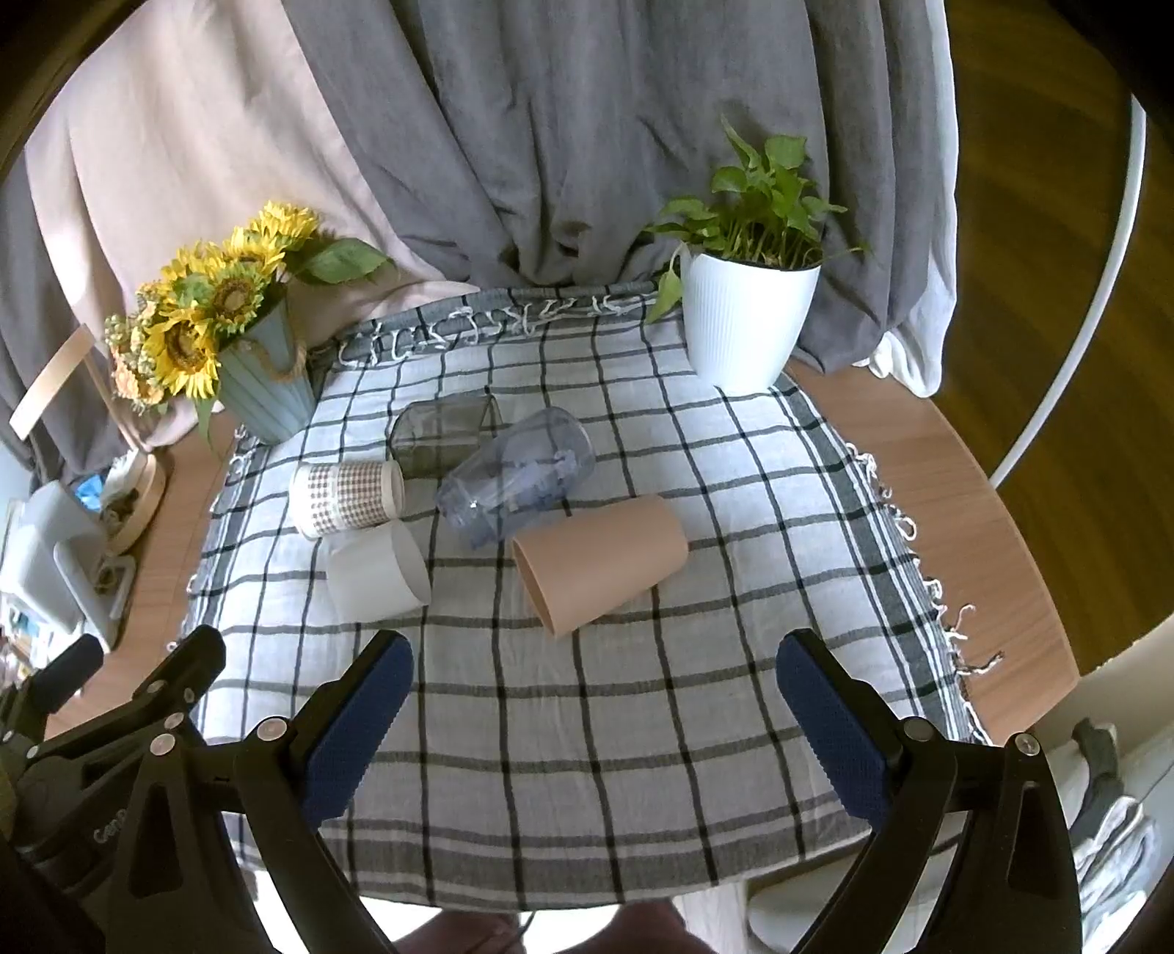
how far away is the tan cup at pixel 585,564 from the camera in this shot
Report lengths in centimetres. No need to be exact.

28cm.

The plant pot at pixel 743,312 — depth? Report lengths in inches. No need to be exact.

15in.

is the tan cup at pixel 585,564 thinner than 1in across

Nope.

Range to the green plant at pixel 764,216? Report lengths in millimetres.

338mm.

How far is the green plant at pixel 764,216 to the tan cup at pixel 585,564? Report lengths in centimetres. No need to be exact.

35cm.

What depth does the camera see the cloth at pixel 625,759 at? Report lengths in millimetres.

260mm.

